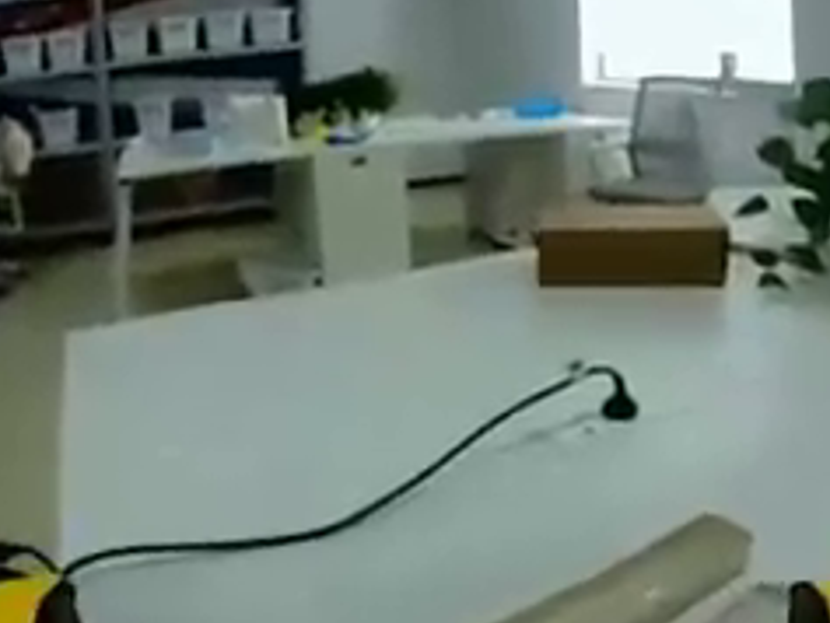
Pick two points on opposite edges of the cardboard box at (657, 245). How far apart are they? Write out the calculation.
Actual span ≈ 29.5 cm
Opposite edges: (537, 245), (726, 245)
Apparent span = 726 - 537 = 189 px
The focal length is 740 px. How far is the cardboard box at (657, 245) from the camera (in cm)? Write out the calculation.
Depth = focal length × actual span / apparent span = 740 × 29.5 / 189 = 115.5 cm
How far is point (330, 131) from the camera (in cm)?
337.7
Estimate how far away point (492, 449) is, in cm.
67.9
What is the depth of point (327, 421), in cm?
74.4
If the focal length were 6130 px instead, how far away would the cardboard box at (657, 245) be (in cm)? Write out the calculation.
Depth = focal length × actual span / apparent span = 6130 × 29.5 / 189 = 956.8 cm
